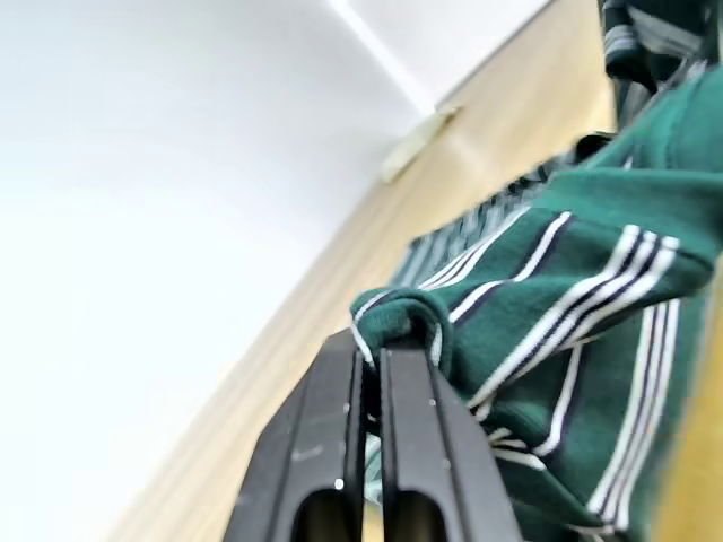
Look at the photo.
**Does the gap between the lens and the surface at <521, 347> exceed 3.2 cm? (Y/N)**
Y

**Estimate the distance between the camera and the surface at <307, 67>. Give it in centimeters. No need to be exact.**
Around 83 cm

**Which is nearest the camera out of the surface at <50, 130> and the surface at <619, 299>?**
The surface at <619, 299>

